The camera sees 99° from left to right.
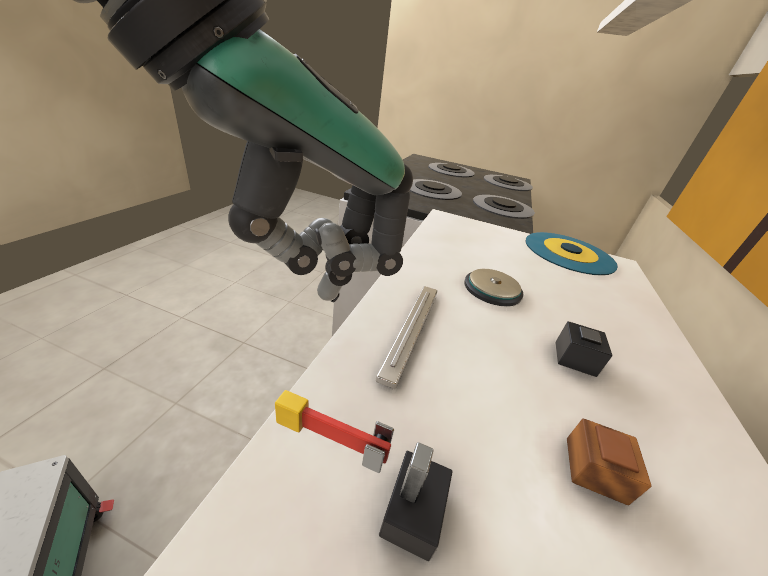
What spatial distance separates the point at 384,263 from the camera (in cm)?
24.8

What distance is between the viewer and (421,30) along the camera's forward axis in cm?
183.8

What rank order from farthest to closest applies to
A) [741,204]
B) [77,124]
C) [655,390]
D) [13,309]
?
[77,124] > [13,309] > [741,204] > [655,390]

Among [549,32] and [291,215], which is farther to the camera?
[291,215]

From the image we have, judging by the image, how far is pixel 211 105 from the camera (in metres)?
0.13

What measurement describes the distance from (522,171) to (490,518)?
2.07 m

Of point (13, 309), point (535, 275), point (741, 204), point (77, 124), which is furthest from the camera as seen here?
point (77, 124)

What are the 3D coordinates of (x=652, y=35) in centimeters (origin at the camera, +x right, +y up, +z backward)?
(126.8, 119.3, -153.6)

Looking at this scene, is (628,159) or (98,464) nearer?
(98,464)

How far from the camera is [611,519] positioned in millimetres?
344

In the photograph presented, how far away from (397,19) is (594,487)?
230.5 cm

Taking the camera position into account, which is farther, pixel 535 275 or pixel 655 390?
pixel 535 275

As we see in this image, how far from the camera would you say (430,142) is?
2.11 meters

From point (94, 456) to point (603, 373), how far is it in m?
1.56

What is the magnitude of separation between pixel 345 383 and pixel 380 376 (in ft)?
0.16

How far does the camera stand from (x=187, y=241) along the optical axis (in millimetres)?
2406

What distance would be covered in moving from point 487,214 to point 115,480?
1550 mm

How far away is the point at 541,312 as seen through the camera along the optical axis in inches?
25.62

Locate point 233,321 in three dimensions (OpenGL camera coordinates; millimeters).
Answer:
(-822, -183, -1776)

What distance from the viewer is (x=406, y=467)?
32.3 centimetres

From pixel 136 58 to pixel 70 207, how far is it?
3146mm

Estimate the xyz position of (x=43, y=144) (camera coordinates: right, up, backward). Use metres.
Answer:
(-2.209, 0.931, -2.110)

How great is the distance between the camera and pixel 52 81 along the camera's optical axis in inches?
81.08
